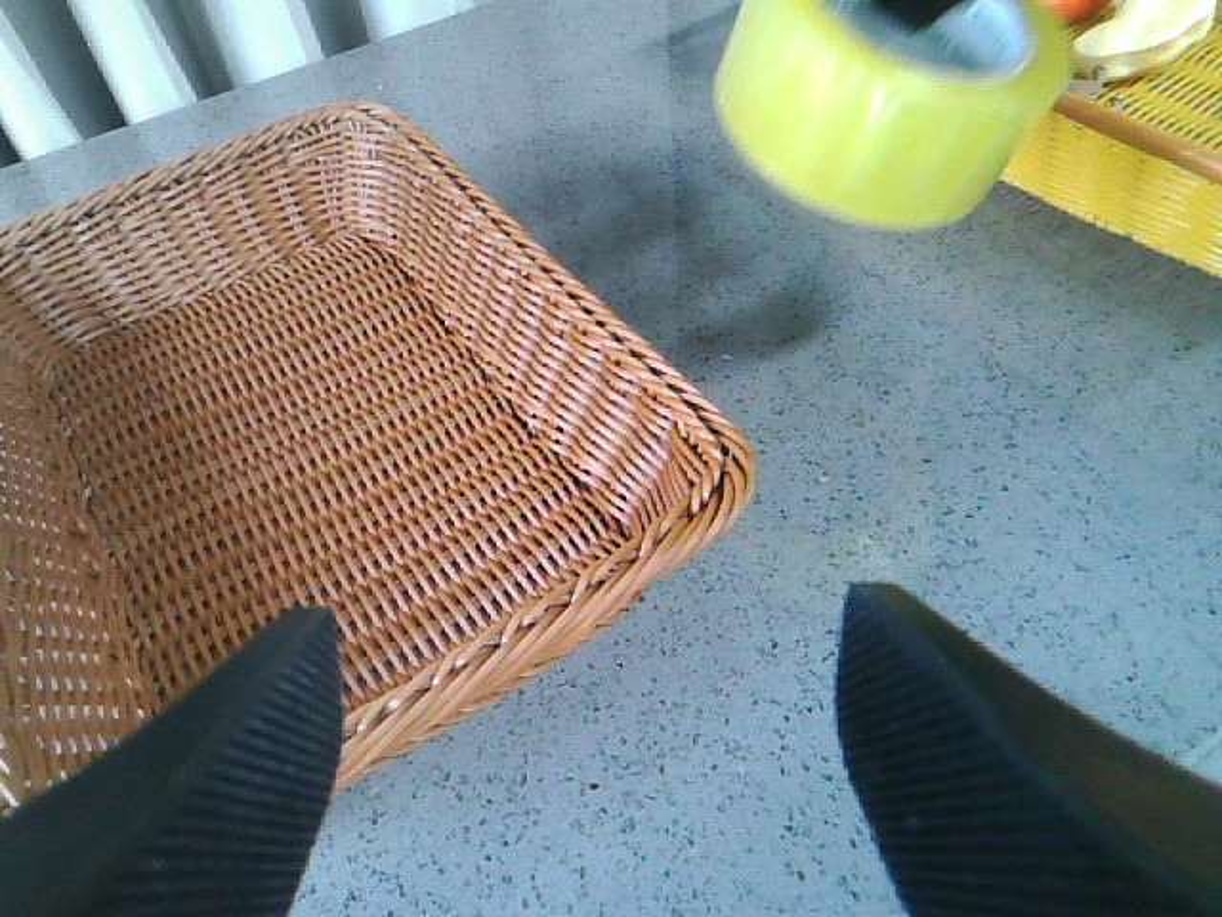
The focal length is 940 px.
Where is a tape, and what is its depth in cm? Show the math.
Location: (890, 106)
Edges: (718, 115), (1045, 115)
Span in pixels = 1045 - 718 = 327 px
Physical span ≈ 8.9 cm
Depth = focal length * physical span / span in pixels = 940 * 8.9 / 327 = 25.6 cm
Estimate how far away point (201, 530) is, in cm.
36.1
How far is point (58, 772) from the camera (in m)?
0.263
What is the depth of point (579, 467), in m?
0.360
